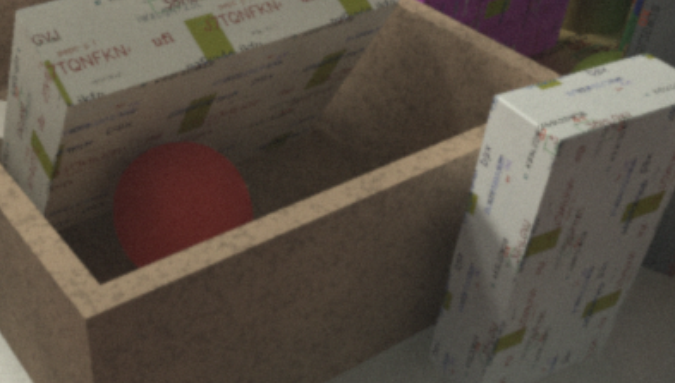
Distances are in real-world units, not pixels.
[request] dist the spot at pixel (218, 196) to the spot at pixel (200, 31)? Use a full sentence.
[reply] The 3D distance between the spot at pixel (218, 196) and the spot at pixel (200, 31) comes to 87 millimeters.
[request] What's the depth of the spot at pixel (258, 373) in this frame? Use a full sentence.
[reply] The spot at pixel (258, 373) sits 411 millimeters from the camera.
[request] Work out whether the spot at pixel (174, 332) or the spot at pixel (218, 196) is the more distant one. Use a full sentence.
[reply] Between the spot at pixel (174, 332) and the spot at pixel (218, 196), the one lying at greater depth is the spot at pixel (218, 196).
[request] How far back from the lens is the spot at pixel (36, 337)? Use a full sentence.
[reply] In this image, the depth of the spot at pixel (36, 337) is roughly 390 millimeters.
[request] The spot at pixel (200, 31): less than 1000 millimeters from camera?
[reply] yes
